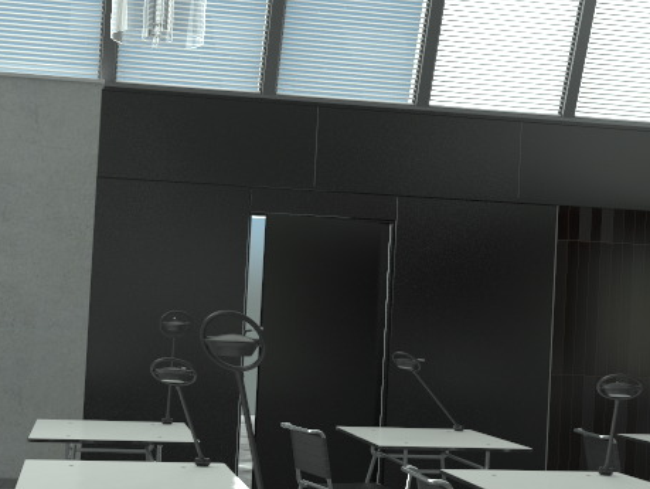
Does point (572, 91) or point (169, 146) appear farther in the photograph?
point (572, 91)

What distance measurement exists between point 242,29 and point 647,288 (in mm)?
3126

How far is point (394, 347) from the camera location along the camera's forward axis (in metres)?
7.92

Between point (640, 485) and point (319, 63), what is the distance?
13.8 feet

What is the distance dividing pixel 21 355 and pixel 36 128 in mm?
1322

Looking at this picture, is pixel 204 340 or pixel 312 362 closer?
pixel 204 340

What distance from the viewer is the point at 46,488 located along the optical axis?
3.68m

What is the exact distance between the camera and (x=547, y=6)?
8.04 metres

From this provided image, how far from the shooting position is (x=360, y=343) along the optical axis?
7886 mm

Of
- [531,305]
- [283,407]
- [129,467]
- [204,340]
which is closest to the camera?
[204,340]

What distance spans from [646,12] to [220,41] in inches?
108

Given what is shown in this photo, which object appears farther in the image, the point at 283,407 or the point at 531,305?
the point at 531,305

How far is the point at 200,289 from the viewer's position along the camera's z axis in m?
7.69

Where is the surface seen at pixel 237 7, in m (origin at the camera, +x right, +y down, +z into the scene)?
(-0.54, -1.44, 7.70)

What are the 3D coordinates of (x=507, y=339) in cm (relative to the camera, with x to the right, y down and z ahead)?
(118, 61, 807)

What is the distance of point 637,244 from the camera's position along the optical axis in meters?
8.27

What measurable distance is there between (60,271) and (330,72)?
6.81ft

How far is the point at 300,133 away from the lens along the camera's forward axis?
786 cm

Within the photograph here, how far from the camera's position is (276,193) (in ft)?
25.7

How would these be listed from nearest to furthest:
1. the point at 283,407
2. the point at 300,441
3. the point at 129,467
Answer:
the point at 129,467
the point at 300,441
the point at 283,407

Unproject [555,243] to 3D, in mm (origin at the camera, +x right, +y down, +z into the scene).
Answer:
(1499, -8, 8169)

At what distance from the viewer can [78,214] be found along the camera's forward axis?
7.35m

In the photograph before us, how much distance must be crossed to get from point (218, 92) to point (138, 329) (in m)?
1.54
